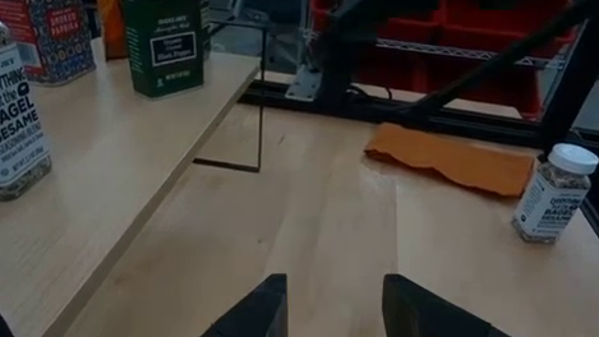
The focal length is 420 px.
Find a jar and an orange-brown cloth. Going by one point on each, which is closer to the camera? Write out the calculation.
Jar: at (558, 187), depth ≈ 43.8 cm
Orange-brown cloth: at (484, 169), depth ≈ 60.1 cm
Compare the depths: 43.8 < 60.1
Closer: jar
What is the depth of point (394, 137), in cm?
65.7
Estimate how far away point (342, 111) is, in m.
0.716
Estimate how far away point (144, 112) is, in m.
0.328
